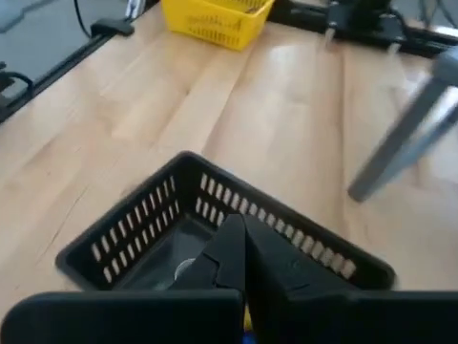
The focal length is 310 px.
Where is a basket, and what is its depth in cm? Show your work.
Location: (225, 22)
Endpoints: (167, 25), (262, 25)
Span in the image = 262 - 167 = 95 px
Actual span ≈ 14.5 cm
Distance from the camera = focal length * actual span / span in the image = 310 * 14.5 / 95 = 47.3 cm
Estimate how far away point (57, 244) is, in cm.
22.3
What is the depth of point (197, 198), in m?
0.233
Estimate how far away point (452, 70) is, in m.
0.180
